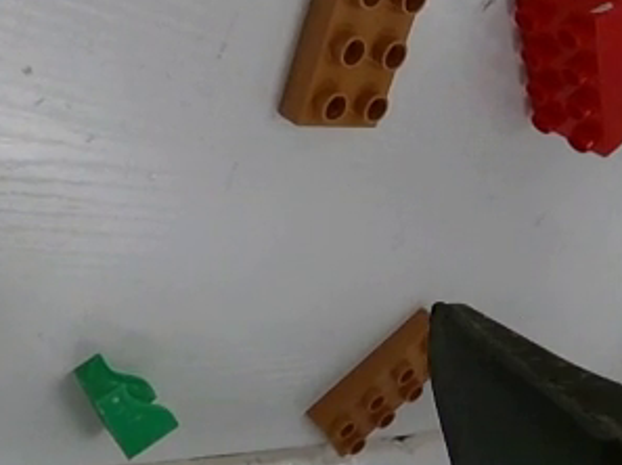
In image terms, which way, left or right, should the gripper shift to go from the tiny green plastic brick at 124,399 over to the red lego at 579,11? right
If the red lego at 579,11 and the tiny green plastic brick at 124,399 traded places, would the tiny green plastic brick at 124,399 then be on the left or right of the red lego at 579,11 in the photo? right
